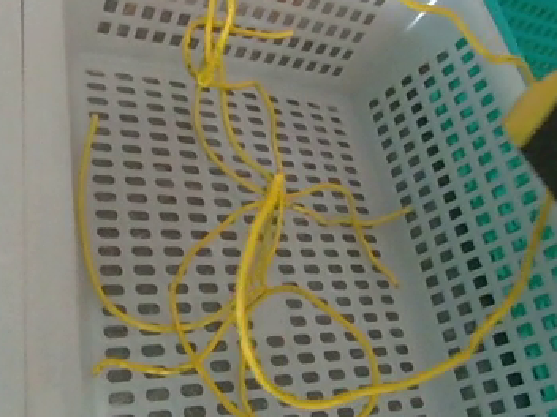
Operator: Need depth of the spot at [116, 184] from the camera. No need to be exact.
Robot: around 306 mm
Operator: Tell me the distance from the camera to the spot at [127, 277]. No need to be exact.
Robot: around 288 mm
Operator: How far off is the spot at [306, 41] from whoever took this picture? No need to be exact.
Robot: around 383 mm
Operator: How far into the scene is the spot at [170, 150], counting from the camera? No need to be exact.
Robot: around 331 mm
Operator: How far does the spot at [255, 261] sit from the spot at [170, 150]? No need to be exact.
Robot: around 74 mm
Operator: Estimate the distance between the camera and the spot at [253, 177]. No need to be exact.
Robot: around 351 mm
